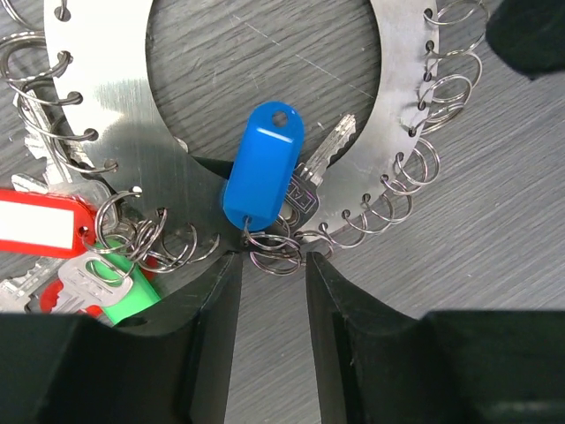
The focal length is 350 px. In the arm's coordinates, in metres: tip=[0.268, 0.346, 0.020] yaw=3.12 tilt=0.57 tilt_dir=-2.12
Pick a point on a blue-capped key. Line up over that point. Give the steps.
Blue-capped key: at (269, 147)
Going straight down, the gripper lands at: (272, 257)
Offset right in the image ~ -0.003 m
Offset up in the image ~ 0.048 m
Image right, in the arm's axes = (cos(yaw), sin(yaw)) = (cos(3.12), sin(3.12)) = (-1.000, 0.022)
Image up, in the arm's axes = (-sin(yaw), cos(yaw)) = (-0.022, -1.000)
Move = offset right * image right + offset up * image up = -0.003 * (-1.000, 0.022) + 0.048 * (-0.022, -1.000) = (0.002, -0.048) m
Goal = tip + move = (0.268, 0.346) + (0.002, -0.048) = (0.270, 0.298) m
Length of the move = sqrt(0.002**2 + (-0.048)**2) = 0.048 m
Already lined up (within 0.02 m)? 0.048 >= 0.02, so no
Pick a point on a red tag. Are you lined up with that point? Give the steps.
Red tag: at (40, 224)
Going straight down, the gripper lands at: (272, 257)
Offset right in the image ~ -0.085 m
Offset up in the image ~ 0.024 m
Image right, in the arm's axes = (cos(yaw), sin(yaw)) = (cos(3.12), sin(3.12)) = (-1.000, 0.022)
Image up, in the arm's axes = (-sin(yaw), cos(yaw)) = (-0.022, -1.000)
Move = offset right * image right + offset up * image up = -0.085 * (-1.000, 0.022) + 0.024 * (-0.022, -1.000) = (0.084, -0.026) m
Goal = tip + move = (0.268, 0.346) + (0.084, -0.026) = (0.352, 0.320) m
Length of the move = sqrt(0.084**2 + (-0.026)**2) = 0.088 m
Lined up (within 0.02 m)? 0.088 >= 0.02, so no
